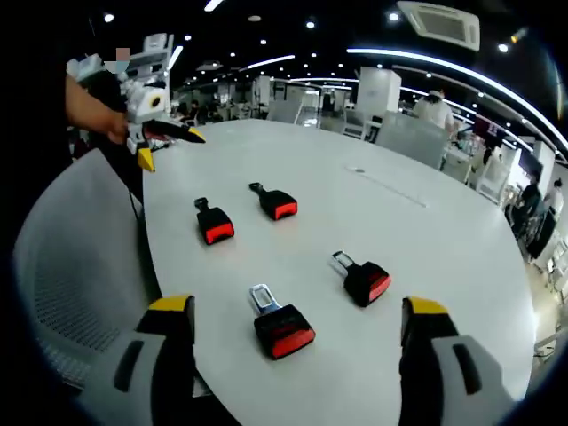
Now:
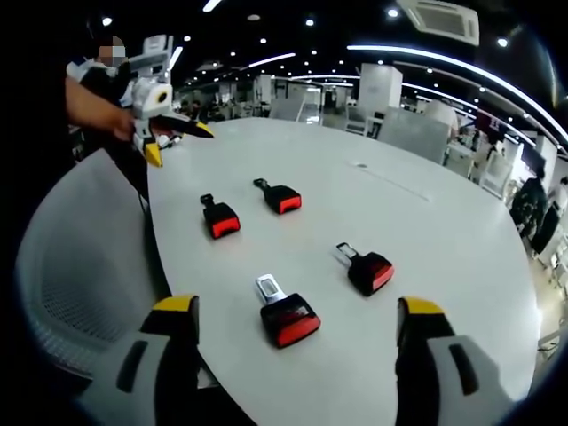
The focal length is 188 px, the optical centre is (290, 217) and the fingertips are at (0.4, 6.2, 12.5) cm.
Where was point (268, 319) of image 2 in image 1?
[262, 330]
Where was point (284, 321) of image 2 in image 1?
[278, 333]
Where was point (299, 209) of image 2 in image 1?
[295, 216]
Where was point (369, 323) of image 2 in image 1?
[365, 334]
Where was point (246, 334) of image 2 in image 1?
[240, 343]
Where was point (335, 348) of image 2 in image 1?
[330, 359]
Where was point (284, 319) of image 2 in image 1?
[278, 330]
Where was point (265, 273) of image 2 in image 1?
[260, 283]
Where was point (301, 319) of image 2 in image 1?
[295, 332]
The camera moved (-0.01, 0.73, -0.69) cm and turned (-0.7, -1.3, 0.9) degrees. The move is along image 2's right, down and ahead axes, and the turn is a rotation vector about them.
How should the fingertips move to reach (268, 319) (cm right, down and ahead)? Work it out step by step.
Same point in image 1: (262, 330)
Lens distortion: too large to triangulate
Depth ≈ 16.3 cm
Right of the camera ≈ -2.2 cm
Down from the camera ≈ 10.0 cm
Offset = (right, down, depth) - fingertips = (-2.2, 10.0, 16.3) - (0.4, 6.2, 12.5) = (-2.6, 3.8, 3.8) cm
Between the fingers? no
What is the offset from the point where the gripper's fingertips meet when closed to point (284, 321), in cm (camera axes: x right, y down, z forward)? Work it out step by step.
Same point in image 1: (278, 333)
Lens distortion: too large to triangulate
Depth ≈ 15.9 cm
Right of the camera ≈ -0.6 cm
Down from the camera ≈ 10.0 cm
Offset = (right, down, depth) - fingertips = (-0.6, 10.0, 15.9) - (0.4, 6.2, 12.5) = (-1.0, 3.8, 3.4) cm
Between the fingers? no
